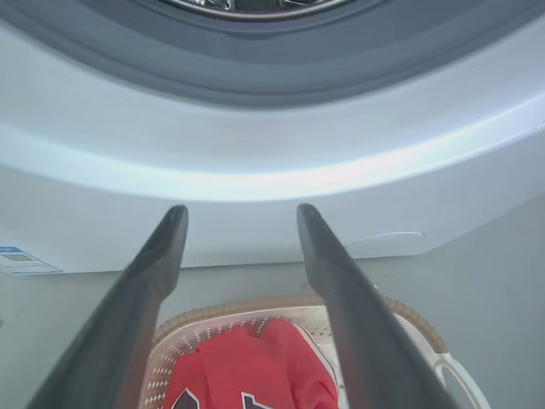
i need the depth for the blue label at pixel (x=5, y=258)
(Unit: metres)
0.296
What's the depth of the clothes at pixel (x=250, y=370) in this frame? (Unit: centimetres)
25.6
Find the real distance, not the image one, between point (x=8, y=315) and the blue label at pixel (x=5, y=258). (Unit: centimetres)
11.4
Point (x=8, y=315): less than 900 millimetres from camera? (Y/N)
Y
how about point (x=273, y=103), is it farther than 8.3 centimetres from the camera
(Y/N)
Y
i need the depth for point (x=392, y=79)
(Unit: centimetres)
16.9
